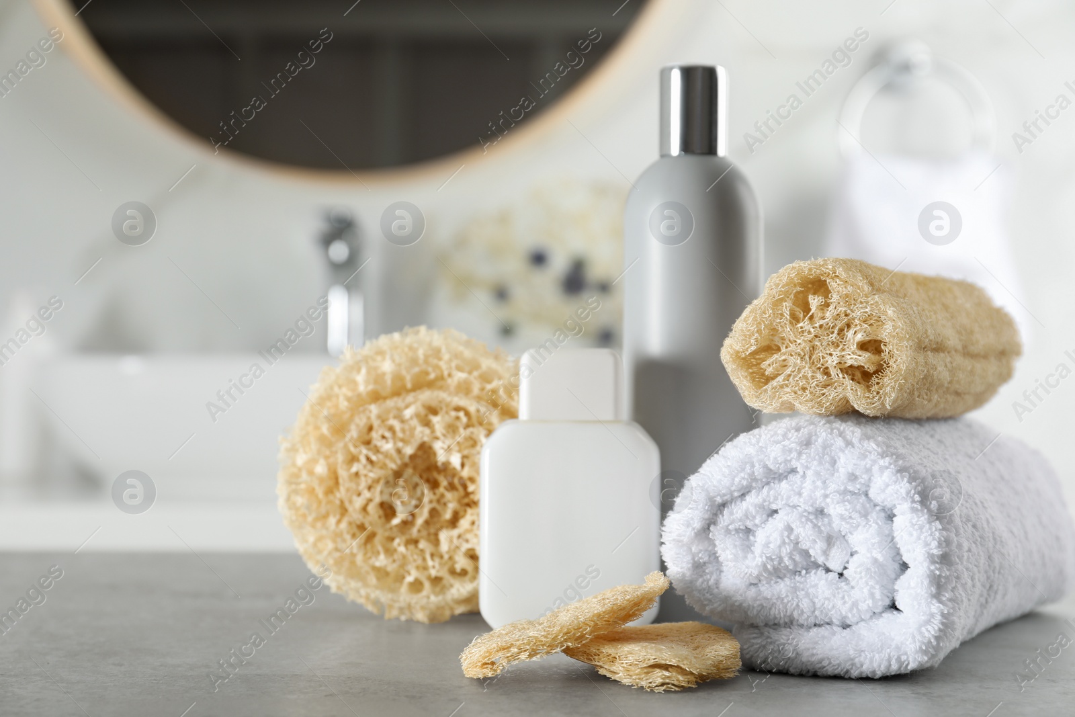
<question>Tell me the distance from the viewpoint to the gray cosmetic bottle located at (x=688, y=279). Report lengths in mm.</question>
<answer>approximately 492 mm</answer>
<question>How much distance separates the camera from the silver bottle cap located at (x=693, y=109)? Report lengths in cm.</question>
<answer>approximately 50.6 cm</answer>
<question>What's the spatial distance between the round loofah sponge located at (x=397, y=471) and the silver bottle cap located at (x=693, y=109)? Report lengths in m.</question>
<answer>approximately 0.168 m</answer>
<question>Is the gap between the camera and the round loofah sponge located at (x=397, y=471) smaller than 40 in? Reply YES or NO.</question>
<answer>YES</answer>
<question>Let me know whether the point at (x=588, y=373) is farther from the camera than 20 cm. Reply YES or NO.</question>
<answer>YES</answer>
